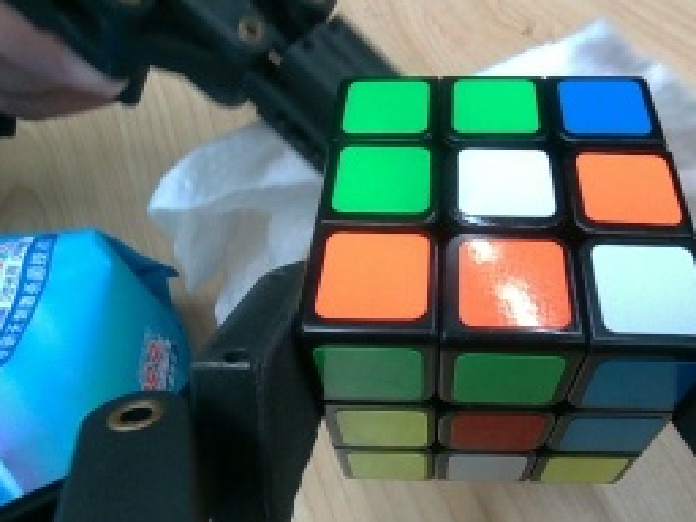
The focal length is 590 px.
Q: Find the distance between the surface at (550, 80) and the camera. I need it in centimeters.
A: roughly 8.8 centimeters
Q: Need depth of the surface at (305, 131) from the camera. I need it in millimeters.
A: roughly 128 millimeters
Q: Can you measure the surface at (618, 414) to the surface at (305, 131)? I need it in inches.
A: roughly 3.3 inches
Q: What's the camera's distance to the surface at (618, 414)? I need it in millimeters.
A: roughly 76 millimeters
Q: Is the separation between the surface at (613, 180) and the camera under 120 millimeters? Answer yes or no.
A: yes
